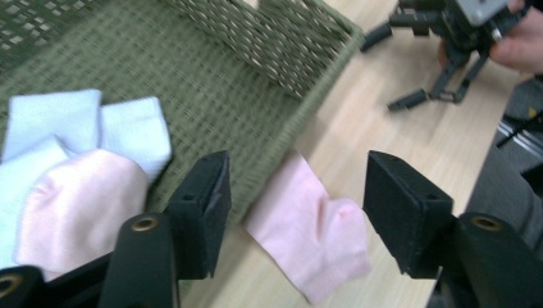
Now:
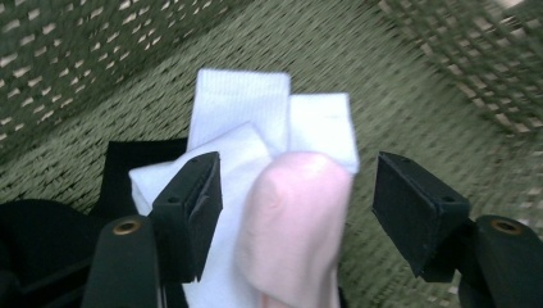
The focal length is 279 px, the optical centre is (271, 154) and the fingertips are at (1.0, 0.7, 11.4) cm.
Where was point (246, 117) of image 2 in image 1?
[57, 131]
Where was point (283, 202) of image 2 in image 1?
[55, 192]
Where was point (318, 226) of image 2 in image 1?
[90, 206]
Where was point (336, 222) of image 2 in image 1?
[117, 201]
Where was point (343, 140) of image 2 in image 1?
[157, 135]
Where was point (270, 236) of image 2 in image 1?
[35, 220]
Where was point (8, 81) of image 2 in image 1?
out of view
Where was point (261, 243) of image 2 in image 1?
[26, 226]
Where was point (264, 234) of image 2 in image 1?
[28, 219]
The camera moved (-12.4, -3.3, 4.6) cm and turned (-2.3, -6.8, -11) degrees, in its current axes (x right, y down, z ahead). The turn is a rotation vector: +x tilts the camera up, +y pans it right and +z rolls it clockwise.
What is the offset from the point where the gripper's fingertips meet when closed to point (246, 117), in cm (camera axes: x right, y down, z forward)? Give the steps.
Match in image 1: (57, 131)
Lens distortion: small
Without the rotation = (57, 131) rotated by (2.3, 6.8, 11) degrees = (113, 87)
Disparity in x = 113 - 246 = -133 px
Pixels from centre = 113 - 271 = -158 px
Depth = (focal length · move right - pixels from centre · move ahead) / disparity = (279 · (-12.4) - (-158) · 4.6) / (-133) = (-3459.6 - (-726.8)) / (-133) = -2732.8 / (-133) = 20.5 cm
Right of the camera = (x - centre x) · depth / focal length = (246 - 271) · 20.5 / 279 = -1.8 cm
Down from the camera = (y - centre y) · depth / focal length = (117 - 154) · 20.5 / 279 = -2.7 cm
From the fingertips = (right, down, depth) - fingertips = (-1.8, -2.7, 20.5) - (1.0, 0.7, 11.4) = (-2.8, -3.4, 9.1) cm
Between the fingers? no
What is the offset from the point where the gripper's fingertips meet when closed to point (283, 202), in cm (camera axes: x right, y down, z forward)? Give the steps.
Match in image 1: (55, 192)
Lens distortion: small
Without the rotation = (55, 192) rotated by (2.3, 6.8, 11) degrees = (102, 143)
Disparity in x = 102 - 283 = -181 px
Pixels from centre = 102 - 271 = -169 px
Depth = (focal length · move right - pixels from centre · move ahead) / disparity = (279 · (-12.4) - (-169) · 4.6) / (-181) = (-3459.6 - (-777.4)) / (-181) = -2682.2 / (-181) = 14.8 cm
Right of the camera = (x - centre x) · depth / focal length = (283 - 271) · 14.8 / 279 = 0.6 cm
Down from the camera = (y - centre y) · depth / focal length = (202 - 154) · 14.8 / 279 = 2.5 cm
From the fingertips = (right, down, depth) - fingertips = (0.6, 2.5, 14.8) - (1.0, 0.7, 11.4) = (-0.4, 1.8, 3.4) cm
Between the fingers? no
